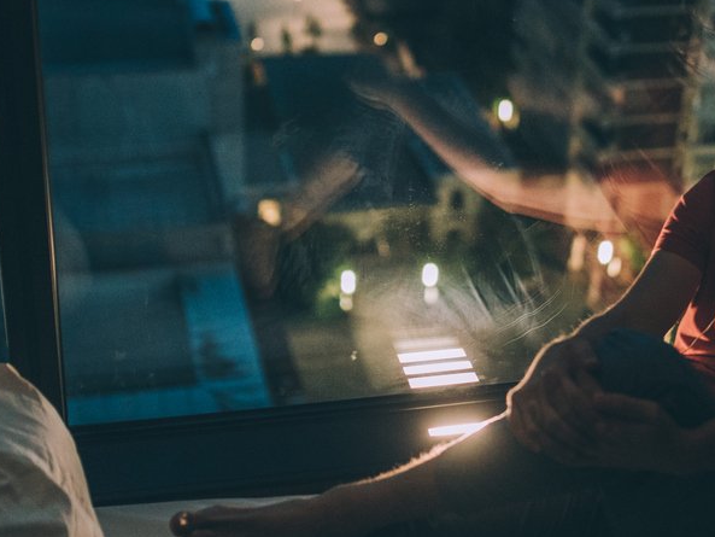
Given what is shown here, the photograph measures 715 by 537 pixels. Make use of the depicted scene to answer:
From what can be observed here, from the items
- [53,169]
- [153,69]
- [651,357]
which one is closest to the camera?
[651,357]

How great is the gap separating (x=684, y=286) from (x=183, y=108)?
52.4 inches

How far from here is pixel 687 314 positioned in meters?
1.94

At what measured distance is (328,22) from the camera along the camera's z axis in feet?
8.50

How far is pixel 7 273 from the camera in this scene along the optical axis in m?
2.19

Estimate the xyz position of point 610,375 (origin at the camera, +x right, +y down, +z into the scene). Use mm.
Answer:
(323, 137, 1542)

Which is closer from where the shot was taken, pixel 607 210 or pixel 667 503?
pixel 667 503

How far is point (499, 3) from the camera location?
8.65 feet

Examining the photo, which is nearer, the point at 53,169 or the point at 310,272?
the point at 53,169

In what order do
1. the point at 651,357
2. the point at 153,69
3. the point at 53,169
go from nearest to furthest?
1. the point at 651,357
2. the point at 53,169
3. the point at 153,69

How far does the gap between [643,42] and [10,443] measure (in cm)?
185

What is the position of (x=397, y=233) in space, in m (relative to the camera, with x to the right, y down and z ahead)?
(0.09, -0.08, 2.69)

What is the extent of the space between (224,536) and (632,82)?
1.74 metres

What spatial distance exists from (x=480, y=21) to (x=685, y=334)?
1.00 meters

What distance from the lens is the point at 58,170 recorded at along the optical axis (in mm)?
2624

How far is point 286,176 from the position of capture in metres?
2.75

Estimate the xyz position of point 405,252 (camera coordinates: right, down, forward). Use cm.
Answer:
(11, -4, 273)

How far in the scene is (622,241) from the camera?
9.62ft

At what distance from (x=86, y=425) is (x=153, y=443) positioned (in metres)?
0.13

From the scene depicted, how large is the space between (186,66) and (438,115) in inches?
22.4

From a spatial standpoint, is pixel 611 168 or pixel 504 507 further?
pixel 611 168

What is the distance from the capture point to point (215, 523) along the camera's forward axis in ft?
5.44

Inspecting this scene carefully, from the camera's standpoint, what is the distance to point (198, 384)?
270cm
